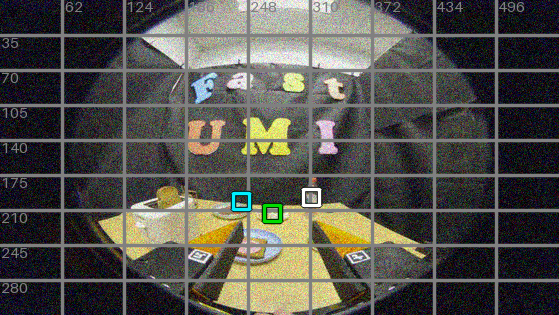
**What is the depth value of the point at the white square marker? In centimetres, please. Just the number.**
65.6

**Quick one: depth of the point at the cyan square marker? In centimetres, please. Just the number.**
95.9

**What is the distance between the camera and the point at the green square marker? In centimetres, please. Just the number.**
67.0

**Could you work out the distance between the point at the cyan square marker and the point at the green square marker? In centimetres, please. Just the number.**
38.4

